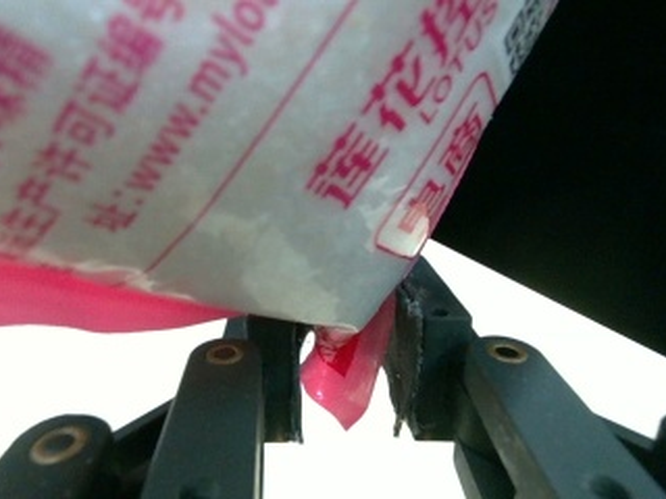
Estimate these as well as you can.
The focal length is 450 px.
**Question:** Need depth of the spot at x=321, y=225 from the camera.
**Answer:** 6.6 cm

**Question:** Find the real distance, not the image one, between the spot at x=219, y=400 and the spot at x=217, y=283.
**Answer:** 1.6 cm

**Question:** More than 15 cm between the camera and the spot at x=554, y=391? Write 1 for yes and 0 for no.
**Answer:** 0

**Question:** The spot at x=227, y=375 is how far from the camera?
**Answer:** 6.6 cm

